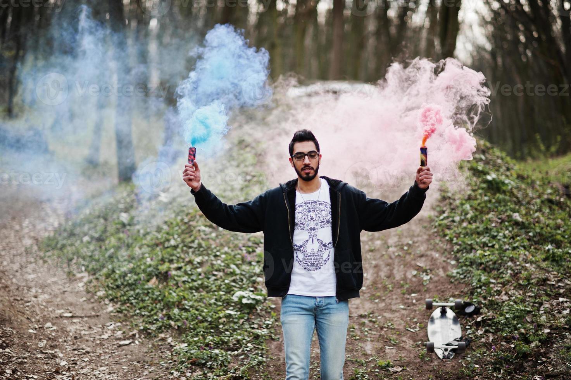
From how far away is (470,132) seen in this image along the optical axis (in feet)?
15.8

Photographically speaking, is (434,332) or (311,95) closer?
(434,332)

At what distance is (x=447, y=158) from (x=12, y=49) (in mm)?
14833

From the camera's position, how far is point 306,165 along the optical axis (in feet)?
11.8

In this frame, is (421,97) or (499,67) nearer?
(421,97)

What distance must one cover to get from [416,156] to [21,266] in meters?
7.63

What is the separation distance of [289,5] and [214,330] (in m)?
15.0

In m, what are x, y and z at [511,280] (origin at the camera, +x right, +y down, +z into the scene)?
(3.19, 1.27, 6.01)

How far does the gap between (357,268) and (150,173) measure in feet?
33.1

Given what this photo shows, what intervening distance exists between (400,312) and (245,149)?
22.2ft

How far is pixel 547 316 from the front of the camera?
17.0ft

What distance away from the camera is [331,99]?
462 inches

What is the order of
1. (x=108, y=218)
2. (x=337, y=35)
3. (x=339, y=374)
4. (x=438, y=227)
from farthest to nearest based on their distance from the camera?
(x=337, y=35)
(x=108, y=218)
(x=438, y=227)
(x=339, y=374)

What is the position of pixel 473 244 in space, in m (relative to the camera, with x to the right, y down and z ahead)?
(3.14, 0.90, 7.12)

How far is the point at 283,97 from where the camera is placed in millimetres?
13961

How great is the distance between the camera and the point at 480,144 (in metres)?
10.5

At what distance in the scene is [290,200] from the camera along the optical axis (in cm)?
364

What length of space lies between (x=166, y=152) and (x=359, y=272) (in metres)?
10.9

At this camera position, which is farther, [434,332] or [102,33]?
[102,33]

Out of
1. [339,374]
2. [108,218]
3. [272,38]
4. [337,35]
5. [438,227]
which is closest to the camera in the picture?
[339,374]

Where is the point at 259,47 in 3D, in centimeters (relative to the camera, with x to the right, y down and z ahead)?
(-120, -656, 1969)

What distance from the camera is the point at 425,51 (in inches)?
785

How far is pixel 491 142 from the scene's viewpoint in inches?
622
